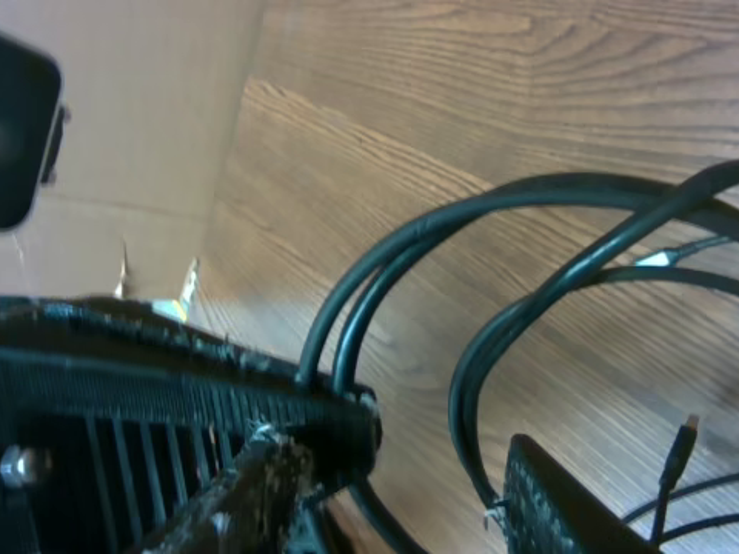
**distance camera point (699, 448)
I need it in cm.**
Depth: 25.9 centimeters.

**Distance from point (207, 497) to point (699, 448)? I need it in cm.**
28.5 centimeters

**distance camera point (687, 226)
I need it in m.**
It's roughly 0.271 meters from the lens.

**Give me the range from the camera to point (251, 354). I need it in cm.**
Roughly 11.3 centimeters from the viewpoint.

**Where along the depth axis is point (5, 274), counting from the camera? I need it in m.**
Estimated at 0.692 meters.

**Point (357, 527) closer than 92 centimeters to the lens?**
Yes

